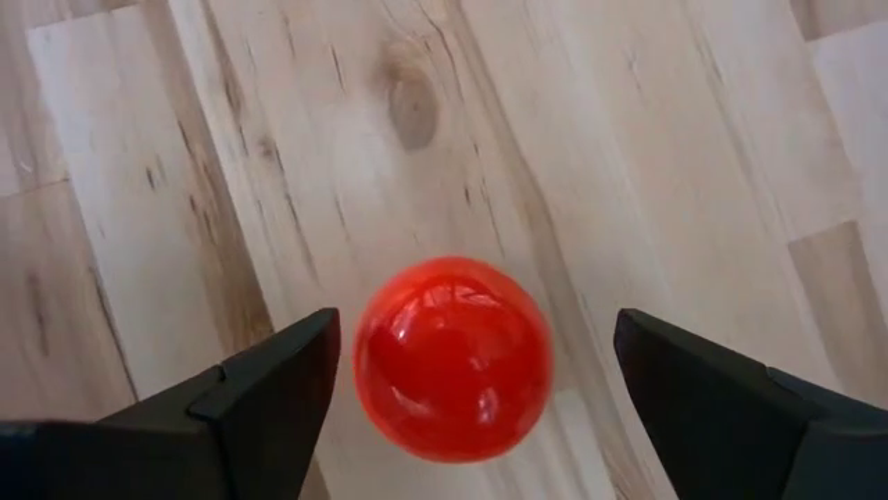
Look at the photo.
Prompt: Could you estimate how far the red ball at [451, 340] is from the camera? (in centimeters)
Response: roughly 11.0 cm

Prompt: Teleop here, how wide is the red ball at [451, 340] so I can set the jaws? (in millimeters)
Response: roughly 52 mm

